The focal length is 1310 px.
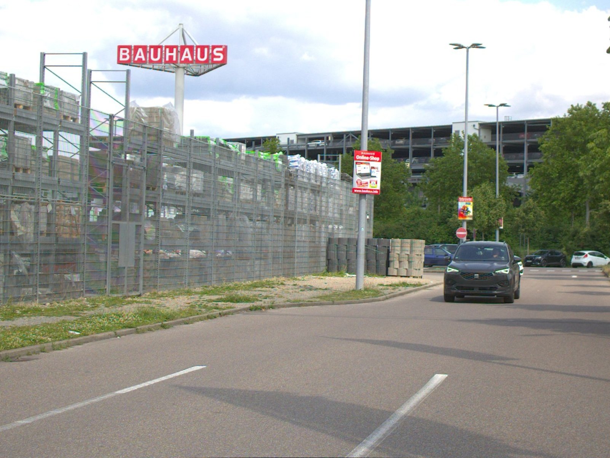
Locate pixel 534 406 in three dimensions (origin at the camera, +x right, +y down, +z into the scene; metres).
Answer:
(2.18, 1.68, 12.46)

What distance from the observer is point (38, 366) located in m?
16.0

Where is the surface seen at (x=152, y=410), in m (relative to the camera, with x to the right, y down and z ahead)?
(-1.37, 1.61, 11.68)

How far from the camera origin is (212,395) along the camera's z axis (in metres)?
12.9

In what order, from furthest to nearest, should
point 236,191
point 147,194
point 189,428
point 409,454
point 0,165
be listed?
point 236,191
point 147,194
point 0,165
point 189,428
point 409,454

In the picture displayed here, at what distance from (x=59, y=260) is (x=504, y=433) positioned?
16766mm

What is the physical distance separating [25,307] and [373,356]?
8767 millimetres

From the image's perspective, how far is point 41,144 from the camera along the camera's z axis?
26795 millimetres

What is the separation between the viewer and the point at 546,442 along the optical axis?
10.3m

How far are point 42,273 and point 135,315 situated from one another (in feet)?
9.34

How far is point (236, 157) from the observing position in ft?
136

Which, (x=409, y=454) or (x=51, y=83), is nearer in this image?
(x=409, y=454)

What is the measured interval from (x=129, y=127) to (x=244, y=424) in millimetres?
19752

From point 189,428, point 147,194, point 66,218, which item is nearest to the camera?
point 189,428

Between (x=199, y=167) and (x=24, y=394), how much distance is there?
2280 centimetres

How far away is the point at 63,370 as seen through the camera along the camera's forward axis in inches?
607

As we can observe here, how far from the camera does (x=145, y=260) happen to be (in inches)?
1227

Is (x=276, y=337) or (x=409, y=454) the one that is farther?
(x=276, y=337)

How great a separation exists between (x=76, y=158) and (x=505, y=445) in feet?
65.1

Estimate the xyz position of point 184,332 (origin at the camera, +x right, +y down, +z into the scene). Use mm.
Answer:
(-2041, 1741, 22097)

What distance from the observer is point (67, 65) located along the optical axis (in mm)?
29661

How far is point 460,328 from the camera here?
24032 millimetres

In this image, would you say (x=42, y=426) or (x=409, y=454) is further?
(x=42, y=426)
